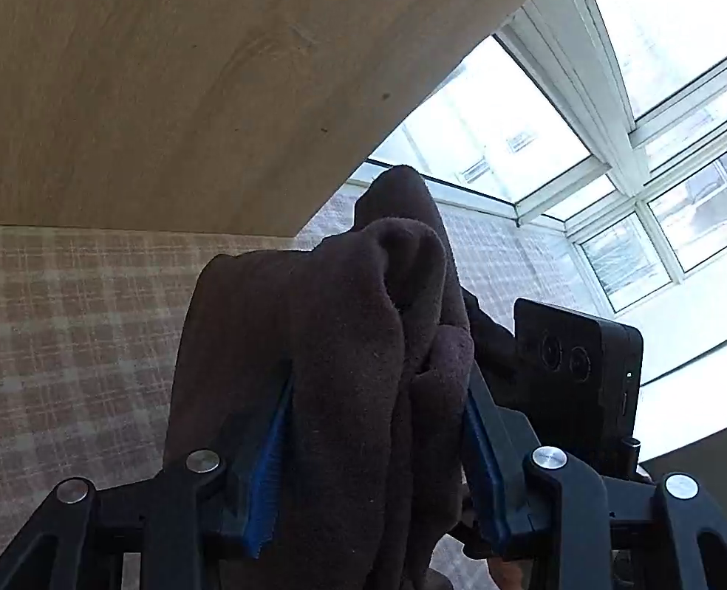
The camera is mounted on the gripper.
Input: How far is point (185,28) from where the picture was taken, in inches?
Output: It's about 8.6 in away.
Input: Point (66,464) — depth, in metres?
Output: Estimated at 0.244 m.
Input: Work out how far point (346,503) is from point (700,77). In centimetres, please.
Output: Just about 154.9 cm.
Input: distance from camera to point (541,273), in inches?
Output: About 50.0 in from the camera.
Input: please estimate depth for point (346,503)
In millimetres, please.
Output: Its depth is about 96 mm.
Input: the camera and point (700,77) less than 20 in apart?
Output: No
